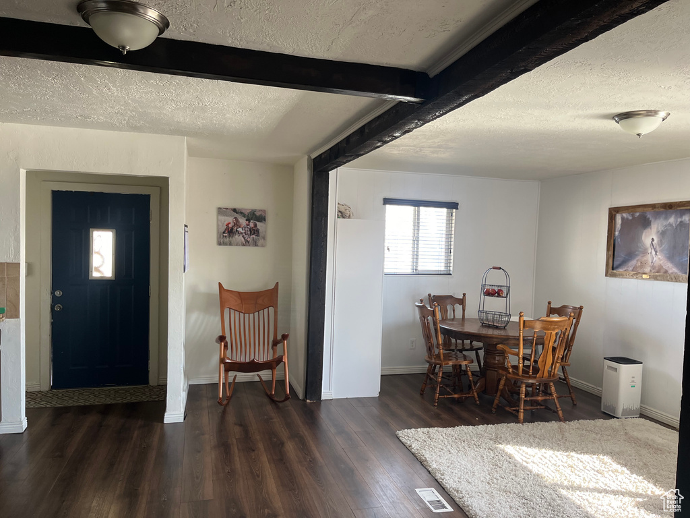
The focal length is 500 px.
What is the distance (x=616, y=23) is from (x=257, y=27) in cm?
119

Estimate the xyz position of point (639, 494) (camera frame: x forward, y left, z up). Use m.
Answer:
(3.05, -1.79, -1.44)

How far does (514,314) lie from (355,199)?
245cm

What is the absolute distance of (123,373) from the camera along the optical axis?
16.4 feet

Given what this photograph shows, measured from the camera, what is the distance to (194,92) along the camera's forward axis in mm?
2703

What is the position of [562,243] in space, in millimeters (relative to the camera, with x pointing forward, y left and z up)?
(5668, -2470, 179)

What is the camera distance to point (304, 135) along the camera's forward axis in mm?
3760

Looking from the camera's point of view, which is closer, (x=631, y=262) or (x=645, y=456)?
(x=645, y=456)

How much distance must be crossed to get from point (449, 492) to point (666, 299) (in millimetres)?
2823

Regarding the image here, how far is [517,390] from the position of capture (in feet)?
15.6

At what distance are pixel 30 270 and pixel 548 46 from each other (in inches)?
192

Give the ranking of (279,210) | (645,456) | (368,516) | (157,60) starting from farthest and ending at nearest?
1. (279,210)
2. (645,456)
3. (368,516)
4. (157,60)

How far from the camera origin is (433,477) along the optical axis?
3227 mm

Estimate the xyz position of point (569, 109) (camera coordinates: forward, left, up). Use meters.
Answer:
(2.88, -1.29, 0.86)

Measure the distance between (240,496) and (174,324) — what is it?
1.59 m

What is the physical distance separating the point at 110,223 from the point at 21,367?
1.61 m

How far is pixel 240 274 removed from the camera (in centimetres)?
526

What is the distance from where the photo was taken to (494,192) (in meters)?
5.95

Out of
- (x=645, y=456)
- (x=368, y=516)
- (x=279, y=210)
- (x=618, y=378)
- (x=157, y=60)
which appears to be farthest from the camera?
(x=279, y=210)

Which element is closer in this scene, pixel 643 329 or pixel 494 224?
pixel 643 329

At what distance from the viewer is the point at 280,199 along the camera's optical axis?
533 centimetres

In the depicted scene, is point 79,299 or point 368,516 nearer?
point 368,516

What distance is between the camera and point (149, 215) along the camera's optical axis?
4.95 metres
